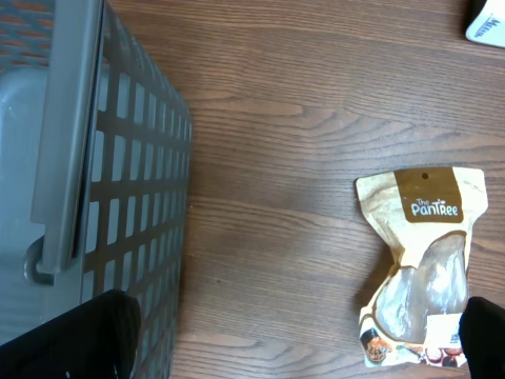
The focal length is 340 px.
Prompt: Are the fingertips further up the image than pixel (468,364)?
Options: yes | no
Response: yes

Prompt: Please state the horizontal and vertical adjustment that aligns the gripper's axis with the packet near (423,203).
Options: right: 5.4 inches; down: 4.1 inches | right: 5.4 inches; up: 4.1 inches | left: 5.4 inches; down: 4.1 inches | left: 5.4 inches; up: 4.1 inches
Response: right: 5.4 inches; down: 4.1 inches

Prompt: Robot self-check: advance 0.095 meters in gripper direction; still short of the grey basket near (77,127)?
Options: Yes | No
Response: No

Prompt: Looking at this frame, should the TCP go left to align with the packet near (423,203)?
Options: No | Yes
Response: No

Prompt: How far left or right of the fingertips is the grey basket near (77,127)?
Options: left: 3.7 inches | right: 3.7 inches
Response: left: 3.7 inches

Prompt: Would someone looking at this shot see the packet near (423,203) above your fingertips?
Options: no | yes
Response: yes

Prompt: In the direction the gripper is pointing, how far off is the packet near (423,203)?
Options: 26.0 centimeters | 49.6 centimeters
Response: 26.0 centimeters

